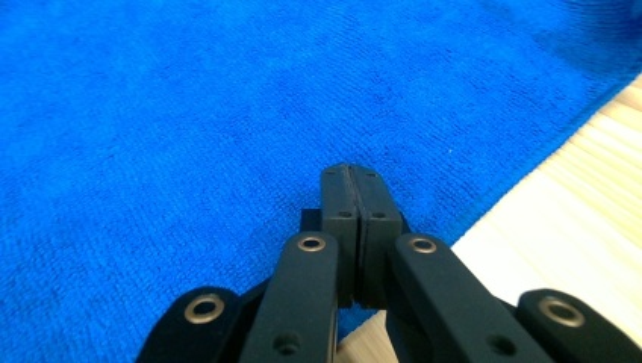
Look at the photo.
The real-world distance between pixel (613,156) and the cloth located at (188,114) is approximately 198 millimetres.
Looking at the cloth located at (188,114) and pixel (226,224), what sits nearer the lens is pixel (226,224).
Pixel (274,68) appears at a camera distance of 179 millimetres.
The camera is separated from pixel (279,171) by 144 millimetres.
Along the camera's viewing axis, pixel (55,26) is 219 millimetres out.
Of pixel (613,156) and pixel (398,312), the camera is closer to pixel (398,312).
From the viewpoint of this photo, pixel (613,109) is 145 millimetres away.
